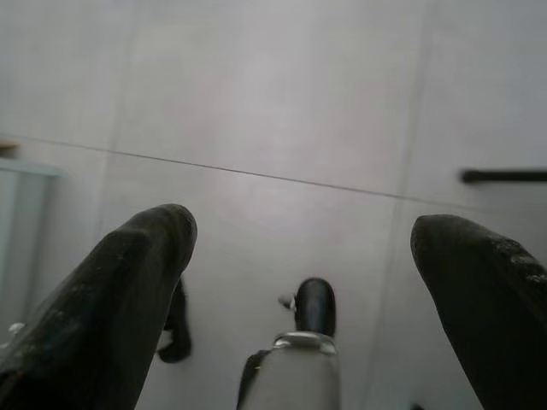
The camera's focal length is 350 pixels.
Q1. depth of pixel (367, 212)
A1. 61.0 cm

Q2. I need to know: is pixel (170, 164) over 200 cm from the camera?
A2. no

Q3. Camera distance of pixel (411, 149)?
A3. 60.5 cm

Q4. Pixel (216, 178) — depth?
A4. 65.4 cm

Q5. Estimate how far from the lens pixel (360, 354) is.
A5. 59.9 cm

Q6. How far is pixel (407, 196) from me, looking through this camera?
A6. 60.2 cm

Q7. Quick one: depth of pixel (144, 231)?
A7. 7.5 cm

